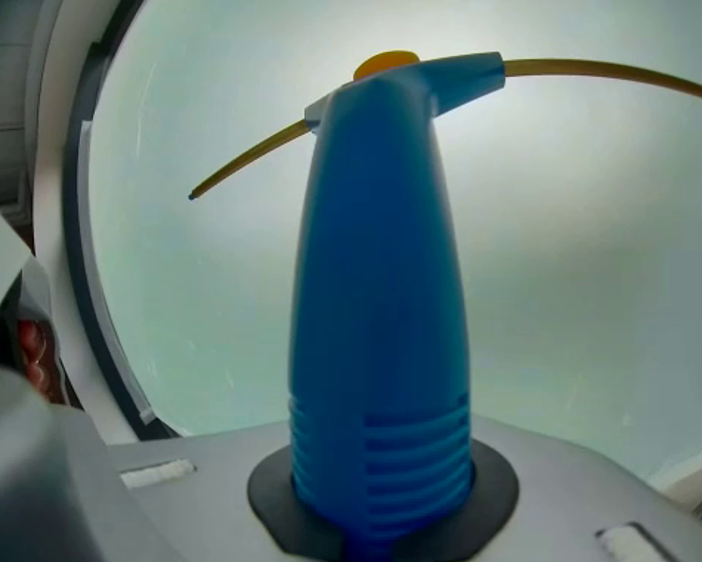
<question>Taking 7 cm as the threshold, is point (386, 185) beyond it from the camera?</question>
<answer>no</answer>
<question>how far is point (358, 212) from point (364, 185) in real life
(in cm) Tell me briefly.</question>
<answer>roughly 0.8 cm</answer>
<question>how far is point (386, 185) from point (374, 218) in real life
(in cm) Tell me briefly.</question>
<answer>Looks like 1.0 cm.</answer>
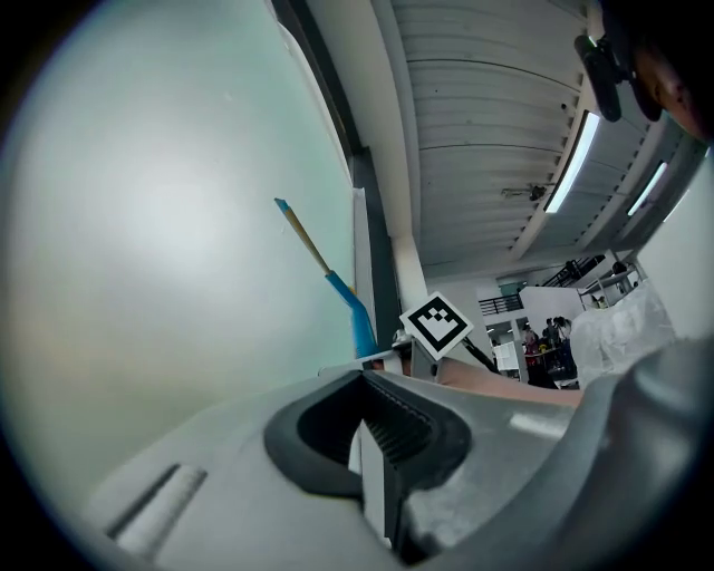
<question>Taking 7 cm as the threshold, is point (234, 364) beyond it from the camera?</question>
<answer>yes</answer>
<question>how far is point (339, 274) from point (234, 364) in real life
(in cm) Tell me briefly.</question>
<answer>roughly 29.0 cm</answer>
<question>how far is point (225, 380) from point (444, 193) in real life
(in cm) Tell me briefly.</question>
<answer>Looks like 206.3 cm.</answer>
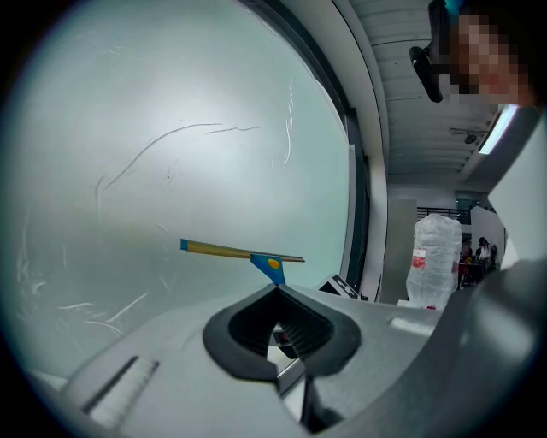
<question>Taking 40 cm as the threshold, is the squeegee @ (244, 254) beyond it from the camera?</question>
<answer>no</answer>
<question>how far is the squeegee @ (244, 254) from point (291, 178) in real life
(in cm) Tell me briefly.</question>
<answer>roughly 23.9 cm</answer>
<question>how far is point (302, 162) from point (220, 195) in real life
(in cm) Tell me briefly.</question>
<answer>Looks like 29.4 cm.</answer>
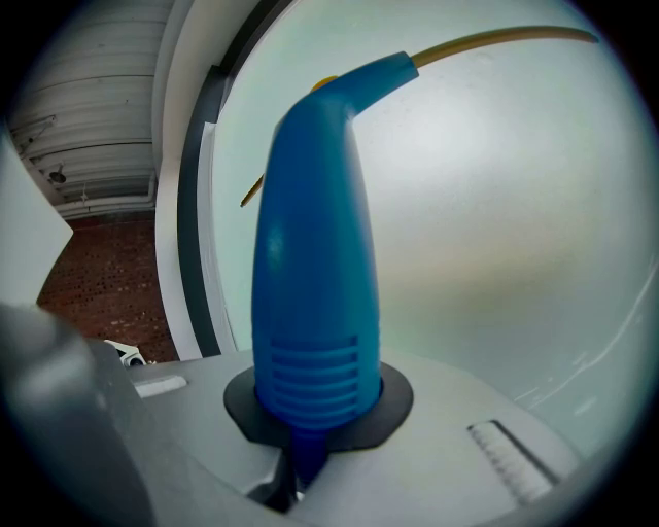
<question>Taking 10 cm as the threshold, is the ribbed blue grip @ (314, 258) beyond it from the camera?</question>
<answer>no</answer>
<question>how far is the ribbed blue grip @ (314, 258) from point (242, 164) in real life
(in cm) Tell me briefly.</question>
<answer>roughly 56.2 cm</answer>
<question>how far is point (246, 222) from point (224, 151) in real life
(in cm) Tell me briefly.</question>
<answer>Looks like 30.3 cm.</answer>
